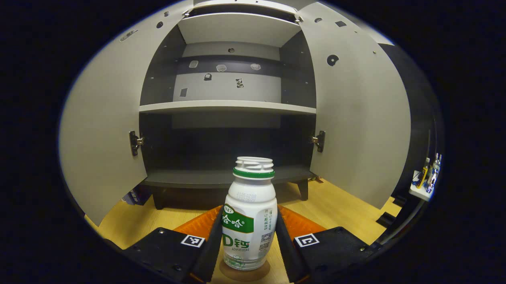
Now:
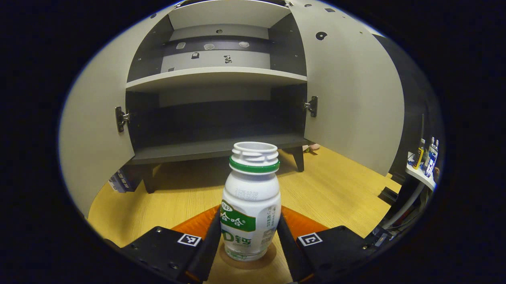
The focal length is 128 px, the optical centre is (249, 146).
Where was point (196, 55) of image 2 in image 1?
[209, 77]
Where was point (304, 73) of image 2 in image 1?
[314, 104]
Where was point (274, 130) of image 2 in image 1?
[281, 161]
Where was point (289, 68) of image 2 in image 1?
[299, 97]
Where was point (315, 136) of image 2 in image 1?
[320, 171]
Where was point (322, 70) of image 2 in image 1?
[331, 103]
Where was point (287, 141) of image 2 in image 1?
[294, 174]
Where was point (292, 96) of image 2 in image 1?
[301, 126]
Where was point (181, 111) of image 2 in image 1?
[193, 134]
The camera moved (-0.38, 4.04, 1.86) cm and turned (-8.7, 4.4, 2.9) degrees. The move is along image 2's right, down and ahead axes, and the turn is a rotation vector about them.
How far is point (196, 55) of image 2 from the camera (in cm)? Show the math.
In image 1: (209, 77)
Lens distortion: too large to triangulate
Depth by eye ≈ 36.8 cm
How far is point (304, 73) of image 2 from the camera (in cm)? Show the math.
In image 1: (314, 104)
Lens distortion: too large to triangulate
Depth by eye ≈ 29.0 cm
